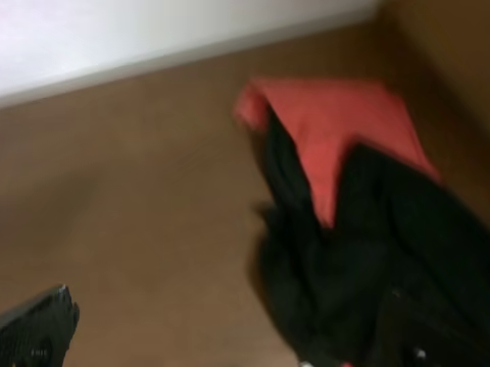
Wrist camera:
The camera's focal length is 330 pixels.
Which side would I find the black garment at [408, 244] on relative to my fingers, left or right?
Right
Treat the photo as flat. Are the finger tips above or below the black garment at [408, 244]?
Below
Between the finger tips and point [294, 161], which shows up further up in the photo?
Point [294, 161]
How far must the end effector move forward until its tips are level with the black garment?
218 millimetres
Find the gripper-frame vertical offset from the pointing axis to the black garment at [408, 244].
132 millimetres down
